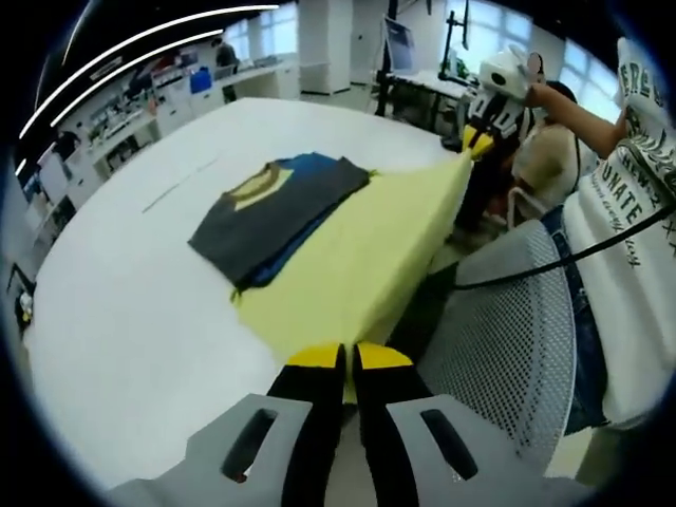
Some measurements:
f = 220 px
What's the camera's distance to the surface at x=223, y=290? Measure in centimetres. about 27.1 centimetres
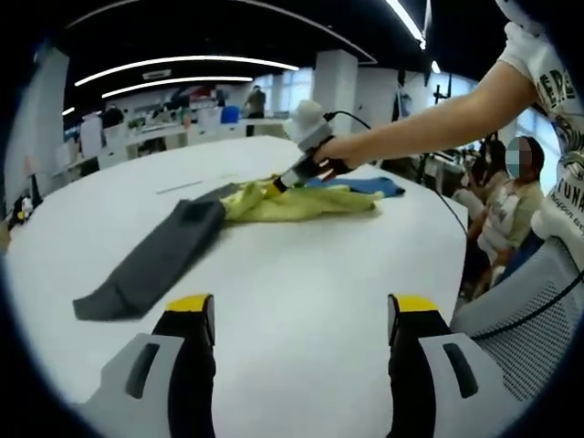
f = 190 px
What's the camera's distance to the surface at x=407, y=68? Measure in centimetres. about 286.1 centimetres
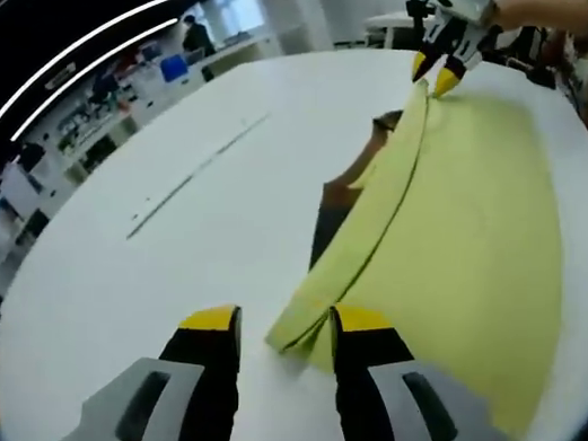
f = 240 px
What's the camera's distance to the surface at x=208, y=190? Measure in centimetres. about 27.6 centimetres
